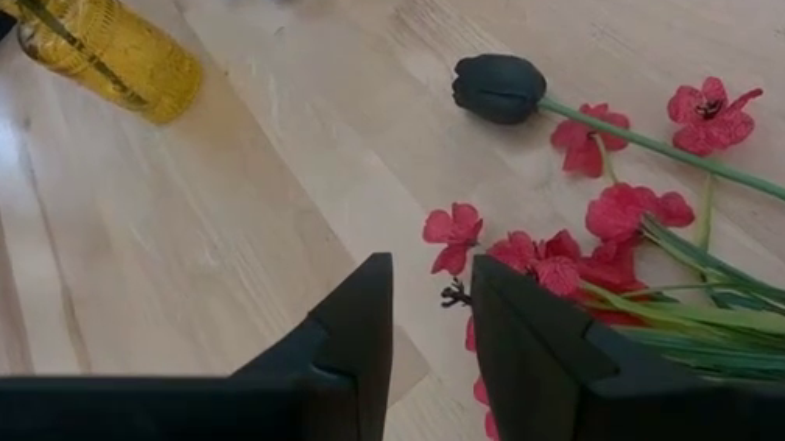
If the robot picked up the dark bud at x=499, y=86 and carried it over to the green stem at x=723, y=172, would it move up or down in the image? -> Down
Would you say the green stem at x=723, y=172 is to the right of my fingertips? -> Yes
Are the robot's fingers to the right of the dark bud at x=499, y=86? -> No
